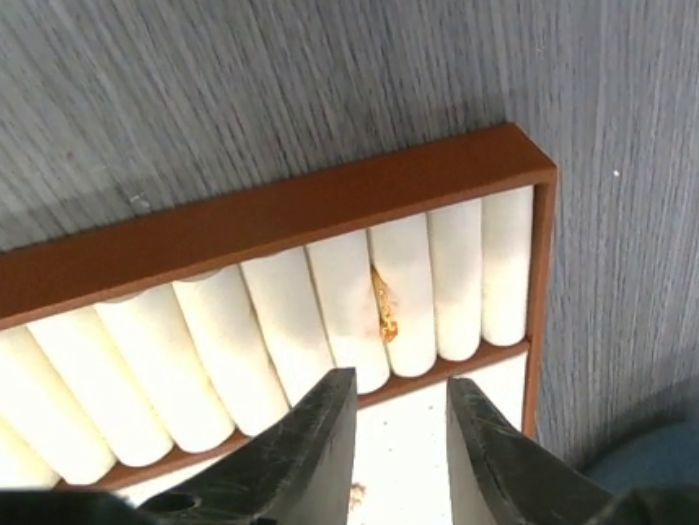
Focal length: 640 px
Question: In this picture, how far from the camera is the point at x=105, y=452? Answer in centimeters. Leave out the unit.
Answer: 16.4

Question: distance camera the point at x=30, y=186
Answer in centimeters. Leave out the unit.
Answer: 14.0

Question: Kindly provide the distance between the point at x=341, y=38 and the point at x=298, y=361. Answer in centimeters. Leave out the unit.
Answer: 7.6

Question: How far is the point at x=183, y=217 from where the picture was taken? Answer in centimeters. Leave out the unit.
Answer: 14.7

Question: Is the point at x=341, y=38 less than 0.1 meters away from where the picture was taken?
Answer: no

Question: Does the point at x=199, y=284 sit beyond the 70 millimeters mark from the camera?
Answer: yes

